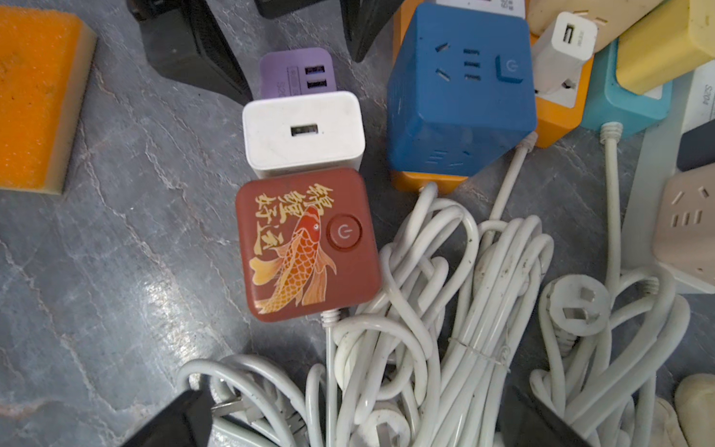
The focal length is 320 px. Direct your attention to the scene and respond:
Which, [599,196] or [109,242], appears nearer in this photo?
[109,242]

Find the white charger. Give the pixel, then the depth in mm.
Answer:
[303,134], 144 mm

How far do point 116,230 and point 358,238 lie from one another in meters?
0.18

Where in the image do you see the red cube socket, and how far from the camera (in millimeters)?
[305, 243], 132 millimeters

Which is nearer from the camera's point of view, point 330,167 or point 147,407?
point 330,167

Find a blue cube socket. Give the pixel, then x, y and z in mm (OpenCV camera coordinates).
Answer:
(457,91), at (45, -56, 149)

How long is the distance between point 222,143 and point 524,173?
224 mm

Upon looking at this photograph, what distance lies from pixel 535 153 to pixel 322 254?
0.20 metres

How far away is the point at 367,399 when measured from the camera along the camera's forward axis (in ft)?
0.55

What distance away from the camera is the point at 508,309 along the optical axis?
0.20m

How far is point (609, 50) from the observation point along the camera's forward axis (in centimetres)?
23.8

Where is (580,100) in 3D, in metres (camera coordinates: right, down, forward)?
(0.155, -0.080, 0.230)

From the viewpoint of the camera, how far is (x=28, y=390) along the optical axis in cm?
19.5

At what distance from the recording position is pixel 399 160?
7.41 inches

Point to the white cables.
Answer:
(465, 320)

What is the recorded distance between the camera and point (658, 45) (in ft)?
0.68

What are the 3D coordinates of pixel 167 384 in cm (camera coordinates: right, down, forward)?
(-12.1, 9.6, 20.2)

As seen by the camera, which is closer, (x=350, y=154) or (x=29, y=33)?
(x=350, y=154)

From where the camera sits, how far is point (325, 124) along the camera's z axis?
0.15 m

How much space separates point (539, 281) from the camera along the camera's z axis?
206mm

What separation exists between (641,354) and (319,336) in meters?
0.19
